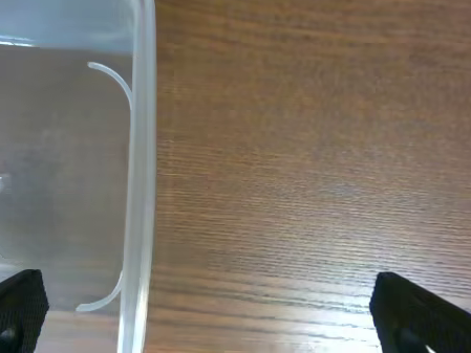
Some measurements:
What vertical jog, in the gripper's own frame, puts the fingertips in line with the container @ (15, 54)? up 0.048 meters
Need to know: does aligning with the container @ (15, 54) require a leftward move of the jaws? yes
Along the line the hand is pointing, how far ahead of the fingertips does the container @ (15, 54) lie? 0.125 meters
